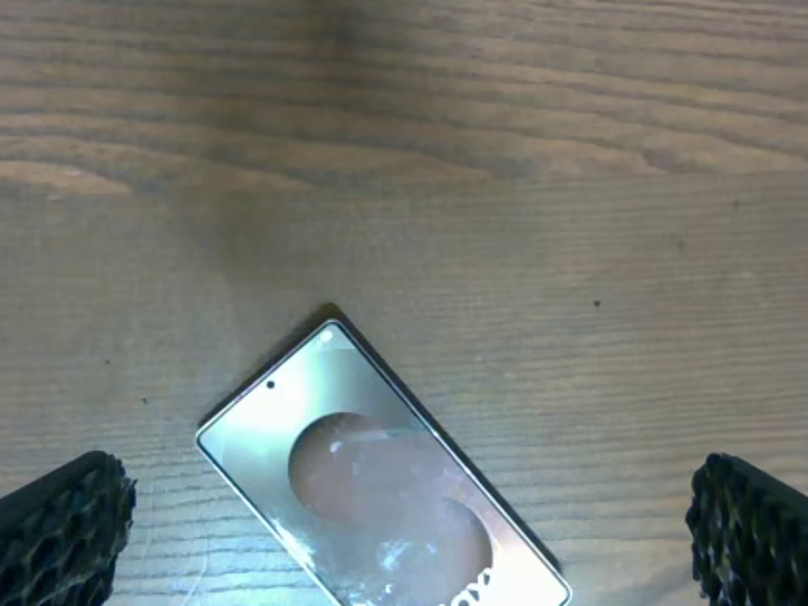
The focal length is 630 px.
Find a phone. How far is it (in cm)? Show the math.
Location: (340, 463)
Opposite edges: (312, 574), (456, 451)
Size in the image = √((456 − 312)² + (574 − 451)²) = 189 px
True size ≈ 7.9 cm
Distance = focal length × true size / size in the image = 630 × 7.9 / 189 = 26.3 cm
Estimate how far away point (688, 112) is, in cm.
31.3
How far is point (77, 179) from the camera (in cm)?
26.1
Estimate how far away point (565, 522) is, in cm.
28.2
